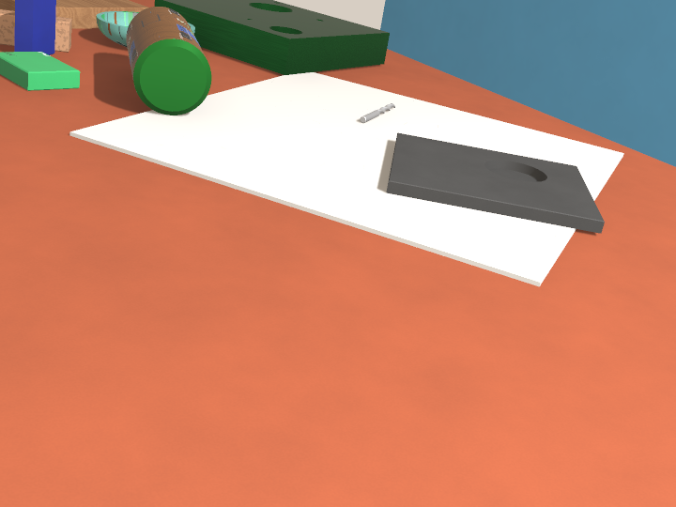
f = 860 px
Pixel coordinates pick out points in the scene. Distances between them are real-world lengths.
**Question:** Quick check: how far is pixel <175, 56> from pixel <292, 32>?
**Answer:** 25.6 cm.

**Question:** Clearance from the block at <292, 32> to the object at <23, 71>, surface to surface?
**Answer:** 19.3 cm.

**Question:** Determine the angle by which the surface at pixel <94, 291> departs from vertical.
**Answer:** 90°.

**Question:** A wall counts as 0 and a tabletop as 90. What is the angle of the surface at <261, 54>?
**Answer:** 0°.

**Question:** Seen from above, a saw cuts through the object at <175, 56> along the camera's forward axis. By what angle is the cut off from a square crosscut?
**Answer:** 75°.

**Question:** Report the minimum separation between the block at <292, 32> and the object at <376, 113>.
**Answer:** 11.1 cm.

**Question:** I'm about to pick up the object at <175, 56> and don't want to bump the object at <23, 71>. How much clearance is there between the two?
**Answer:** 3.7 cm.

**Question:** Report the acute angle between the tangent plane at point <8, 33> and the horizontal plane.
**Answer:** 90°.

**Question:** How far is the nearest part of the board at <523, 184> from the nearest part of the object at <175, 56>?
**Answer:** 13.5 cm.

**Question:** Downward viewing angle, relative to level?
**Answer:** 23°.

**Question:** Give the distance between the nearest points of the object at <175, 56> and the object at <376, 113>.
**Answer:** 12.2 cm.

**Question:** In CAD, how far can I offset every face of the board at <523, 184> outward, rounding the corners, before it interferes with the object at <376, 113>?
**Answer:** 4.6 cm.

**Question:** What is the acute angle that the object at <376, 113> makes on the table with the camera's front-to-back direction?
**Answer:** 19°.

